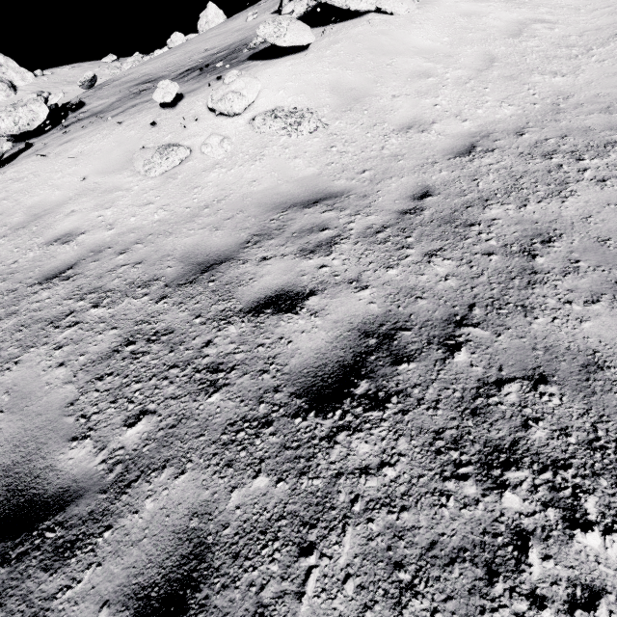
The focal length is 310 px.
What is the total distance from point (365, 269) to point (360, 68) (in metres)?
4.99

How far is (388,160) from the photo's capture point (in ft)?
15.2

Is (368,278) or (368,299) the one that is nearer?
(368,299)

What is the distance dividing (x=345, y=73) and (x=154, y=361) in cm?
609

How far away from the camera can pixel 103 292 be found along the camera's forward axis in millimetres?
3482

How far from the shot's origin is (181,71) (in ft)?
30.7

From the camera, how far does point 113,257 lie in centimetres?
406

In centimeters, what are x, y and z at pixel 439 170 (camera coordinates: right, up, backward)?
(175, 186, -414)

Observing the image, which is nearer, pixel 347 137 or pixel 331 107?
pixel 347 137

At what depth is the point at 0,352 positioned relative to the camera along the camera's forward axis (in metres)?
3.07

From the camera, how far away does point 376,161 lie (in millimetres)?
4684

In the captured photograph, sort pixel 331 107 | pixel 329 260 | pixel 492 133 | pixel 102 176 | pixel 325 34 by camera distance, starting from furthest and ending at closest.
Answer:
pixel 325 34 → pixel 102 176 → pixel 331 107 → pixel 492 133 → pixel 329 260

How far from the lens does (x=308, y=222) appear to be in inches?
149

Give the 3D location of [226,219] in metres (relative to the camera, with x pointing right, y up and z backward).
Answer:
(-1.13, 1.22, -4.23)

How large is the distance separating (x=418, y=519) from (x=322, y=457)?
0.57m

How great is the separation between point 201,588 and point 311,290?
214 centimetres

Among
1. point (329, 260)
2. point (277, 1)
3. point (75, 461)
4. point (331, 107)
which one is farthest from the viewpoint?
point (277, 1)

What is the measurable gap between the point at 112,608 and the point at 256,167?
5.04 meters

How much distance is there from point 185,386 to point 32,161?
315 inches

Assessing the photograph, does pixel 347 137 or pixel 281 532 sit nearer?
pixel 281 532

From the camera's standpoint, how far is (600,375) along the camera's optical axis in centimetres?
185

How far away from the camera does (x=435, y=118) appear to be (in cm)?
508

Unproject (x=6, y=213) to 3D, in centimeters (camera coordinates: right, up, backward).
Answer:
(-549, 172, -560)
